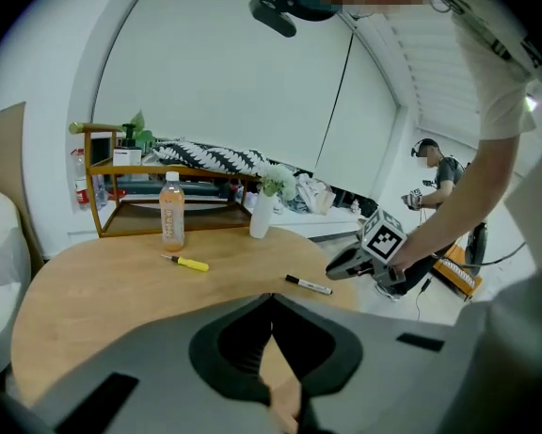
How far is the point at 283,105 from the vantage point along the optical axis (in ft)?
3.00

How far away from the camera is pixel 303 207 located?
123.7 centimetres

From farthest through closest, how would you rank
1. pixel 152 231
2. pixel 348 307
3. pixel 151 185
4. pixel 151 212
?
pixel 151 185, pixel 151 212, pixel 152 231, pixel 348 307

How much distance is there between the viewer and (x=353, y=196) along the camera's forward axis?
2.20 m

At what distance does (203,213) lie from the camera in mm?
705

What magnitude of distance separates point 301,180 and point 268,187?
897 millimetres

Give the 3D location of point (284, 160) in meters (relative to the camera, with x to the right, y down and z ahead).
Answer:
(0.113, -0.471, 1.147)

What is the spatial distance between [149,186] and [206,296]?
3.073 feet

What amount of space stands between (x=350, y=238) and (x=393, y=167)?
1560 mm

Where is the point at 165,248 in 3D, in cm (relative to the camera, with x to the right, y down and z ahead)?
(-31.0, 8.7, 35.5)

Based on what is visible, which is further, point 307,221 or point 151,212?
point 307,221

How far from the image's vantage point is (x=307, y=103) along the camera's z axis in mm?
992

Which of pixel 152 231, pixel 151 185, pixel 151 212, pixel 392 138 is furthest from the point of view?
pixel 392 138

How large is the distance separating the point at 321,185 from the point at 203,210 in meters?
1.04

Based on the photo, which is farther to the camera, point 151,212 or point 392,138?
point 392,138

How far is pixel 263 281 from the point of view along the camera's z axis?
366 mm

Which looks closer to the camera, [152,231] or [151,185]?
[152,231]

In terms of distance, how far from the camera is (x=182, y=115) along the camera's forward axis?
0.64 meters

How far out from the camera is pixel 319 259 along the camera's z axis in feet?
1.76

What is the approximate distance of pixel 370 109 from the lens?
4.607ft

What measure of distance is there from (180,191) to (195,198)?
74.7 centimetres

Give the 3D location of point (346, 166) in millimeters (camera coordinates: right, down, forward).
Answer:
(944, -647, 1626)

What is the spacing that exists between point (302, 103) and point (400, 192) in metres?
2.46
